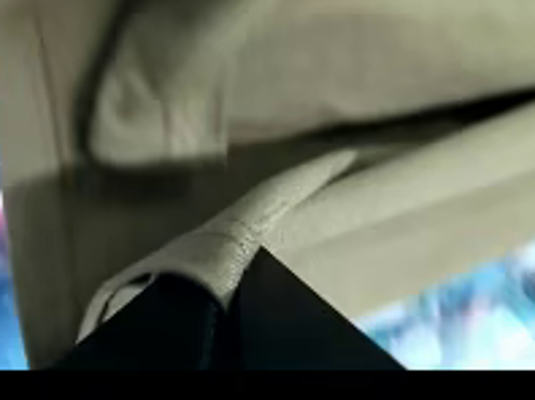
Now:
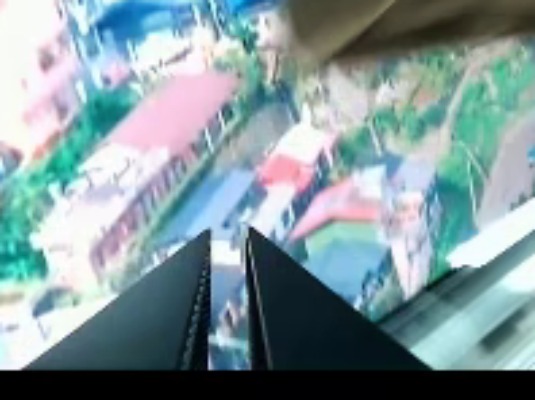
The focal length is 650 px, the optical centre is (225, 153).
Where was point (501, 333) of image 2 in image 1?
out of view
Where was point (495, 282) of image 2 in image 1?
out of view
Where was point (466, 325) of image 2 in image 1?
out of view
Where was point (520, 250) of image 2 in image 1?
out of view
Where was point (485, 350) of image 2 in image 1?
out of view
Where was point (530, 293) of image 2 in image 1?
out of view
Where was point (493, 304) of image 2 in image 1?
out of view
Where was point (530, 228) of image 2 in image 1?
out of view
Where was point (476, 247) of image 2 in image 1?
out of view
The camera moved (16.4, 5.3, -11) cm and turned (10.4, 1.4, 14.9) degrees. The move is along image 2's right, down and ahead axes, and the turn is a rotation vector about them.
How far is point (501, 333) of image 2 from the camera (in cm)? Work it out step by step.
Match in image 1: out of view, so can't triangulate
Depth by eye ≈ 66.5 cm
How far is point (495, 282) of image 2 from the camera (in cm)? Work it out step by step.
Match in image 1: out of view, so can't triangulate
Depth by eye ≈ 65.3 cm
